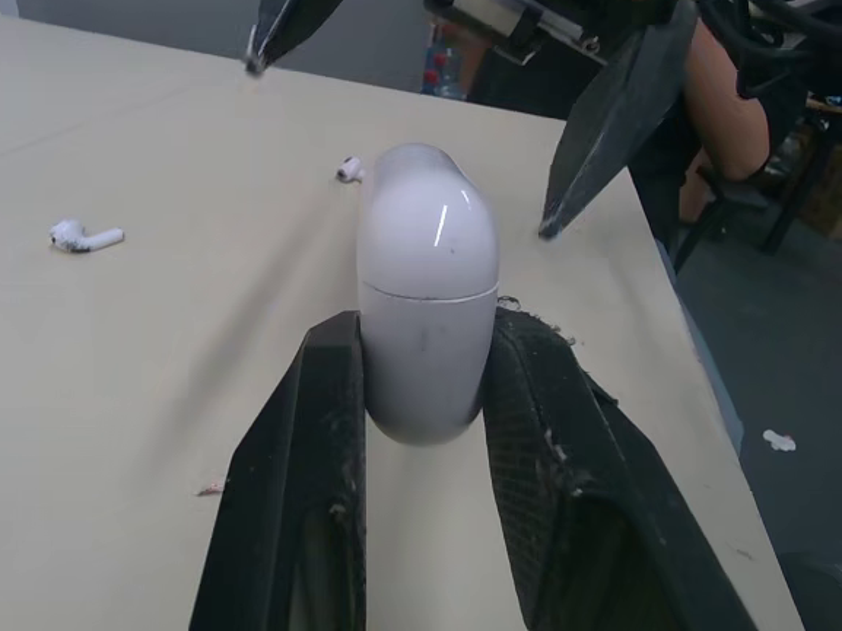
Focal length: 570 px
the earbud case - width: 1.9 cm.
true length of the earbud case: 4.8 cm.
